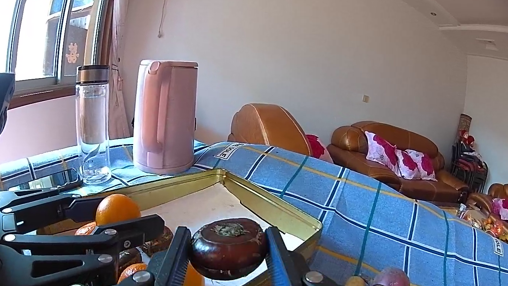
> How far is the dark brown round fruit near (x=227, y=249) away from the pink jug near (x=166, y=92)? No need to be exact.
Estimated: 35 centimeters.
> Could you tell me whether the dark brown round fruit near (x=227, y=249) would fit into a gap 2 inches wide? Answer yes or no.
Yes.
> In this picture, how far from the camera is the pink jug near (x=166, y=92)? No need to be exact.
38 centimeters or so.
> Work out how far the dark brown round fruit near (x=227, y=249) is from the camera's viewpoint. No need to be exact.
Maybe 10 centimeters.
